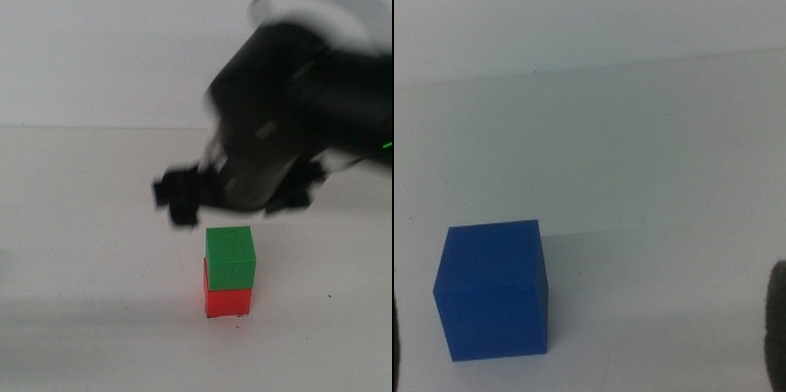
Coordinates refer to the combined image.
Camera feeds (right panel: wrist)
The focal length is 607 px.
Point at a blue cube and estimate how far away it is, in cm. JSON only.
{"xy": [491, 287], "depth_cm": 28.8}
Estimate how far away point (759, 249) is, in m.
0.369
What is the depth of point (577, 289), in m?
0.354
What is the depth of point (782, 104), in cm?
51.8
